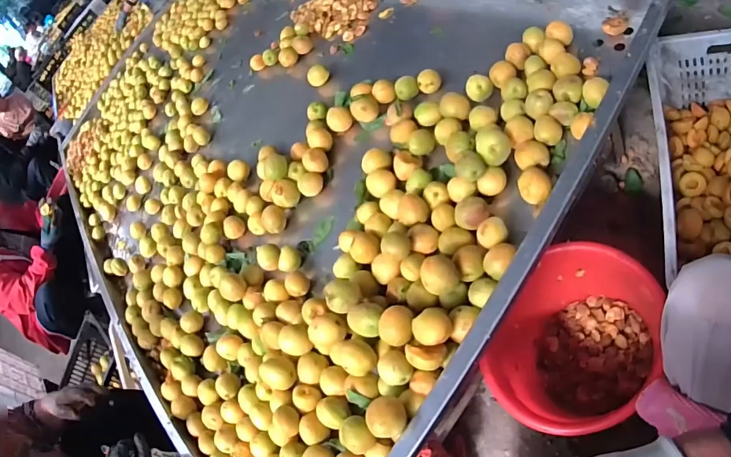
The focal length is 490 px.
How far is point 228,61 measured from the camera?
53.43 inches

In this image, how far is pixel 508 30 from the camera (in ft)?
2.662

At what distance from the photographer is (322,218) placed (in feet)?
2.765

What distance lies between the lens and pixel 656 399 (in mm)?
508

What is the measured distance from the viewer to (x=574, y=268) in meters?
0.751

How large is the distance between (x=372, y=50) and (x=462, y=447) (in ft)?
2.756

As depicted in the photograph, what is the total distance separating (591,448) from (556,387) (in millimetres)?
142

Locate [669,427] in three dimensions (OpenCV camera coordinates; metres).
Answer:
(0.367, 0.268, 0.487)

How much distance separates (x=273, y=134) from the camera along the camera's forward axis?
1037 millimetres

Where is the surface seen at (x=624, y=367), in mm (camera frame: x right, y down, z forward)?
(443, 259, 742)

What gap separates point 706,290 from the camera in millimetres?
408

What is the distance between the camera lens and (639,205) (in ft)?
3.009

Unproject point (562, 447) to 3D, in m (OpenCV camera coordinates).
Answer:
(0.345, 0.422, 0.783)

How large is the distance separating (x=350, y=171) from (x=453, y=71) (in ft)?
0.853

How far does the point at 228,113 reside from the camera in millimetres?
1203
